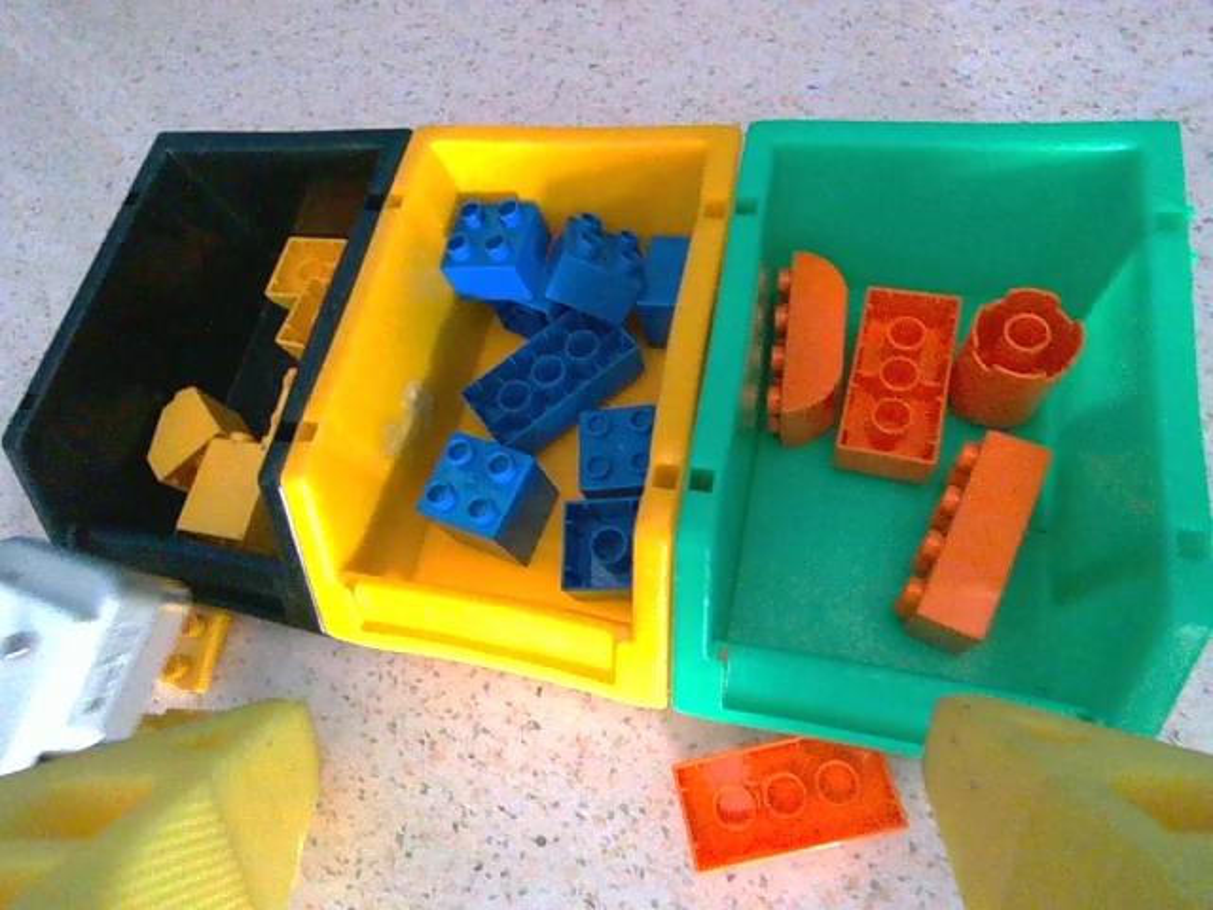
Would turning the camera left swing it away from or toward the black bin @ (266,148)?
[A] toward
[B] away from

[A]

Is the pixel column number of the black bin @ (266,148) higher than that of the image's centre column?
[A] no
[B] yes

[A]

